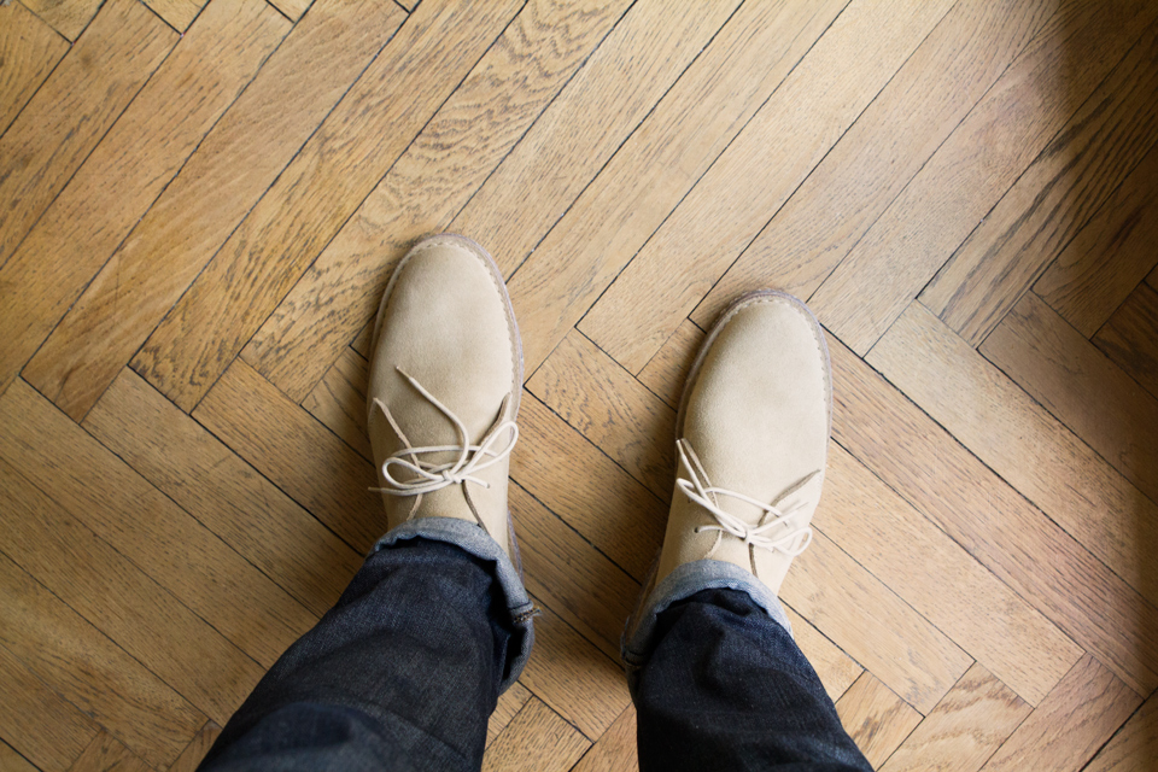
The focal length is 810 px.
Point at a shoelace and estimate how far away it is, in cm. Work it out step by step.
Location: (735, 522)
Endpoints: (678, 478), (807, 548)
Apparent size = sqrt((807 - 678)^2 + (548 - 478)^2) = 147 px
True size ≈ 9.9 cm
Distance from the camera = focal length * true size / apparent size = 810 * 9.9 / 147 = 54.6 cm
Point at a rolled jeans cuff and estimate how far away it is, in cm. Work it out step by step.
Location: (501, 574)
Endpoints: (430, 518), (533, 642)
Apparent size = sqrt((533 - 430)^2 + (642 - 518)^2) = 161 px
True size ≈ 10.1 cm
Distance from the camera = focal length * true size / apparent size = 810 * 10.1 / 161 = 50.8 cm
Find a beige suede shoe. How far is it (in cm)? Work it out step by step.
Location: (446, 389)
Endpoints: (444, 237), (449, 516)
Apparent size = sqrt((449 - 444)^2 + (516 - 237)^2) = 279 px
True size ≈ 19.2 cm
Distance from the camera = focal length * true size / apparent size = 810 * 19.2 / 279 = 55.7 cm
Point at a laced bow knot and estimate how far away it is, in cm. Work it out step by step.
Location: (444, 471)
Endpoints: (382, 465), (518, 438)
Apparent size = sqrt((518 - 382)^2 + (465 - 438)^2) = 139 px
True size ≈ 9.3 cm
Distance from the camera = focal length * true size / apparent size = 810 * 9.3 / 139 = 54.2 cm
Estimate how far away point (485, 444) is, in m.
0.54
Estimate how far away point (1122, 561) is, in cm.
57.4
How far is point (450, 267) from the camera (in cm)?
55.2
